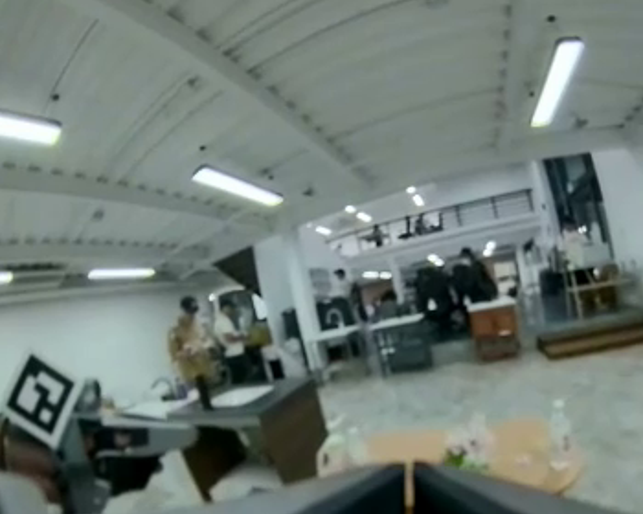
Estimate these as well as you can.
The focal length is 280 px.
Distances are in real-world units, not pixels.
the spot at <162, 324> → the spot at <195, 254> length: 1.6m
the spot at <473, 384> → the spot at <546, 469> length: 2.1m
the spot at <537, 478> → the spot at <618, 250> length: 4.9m
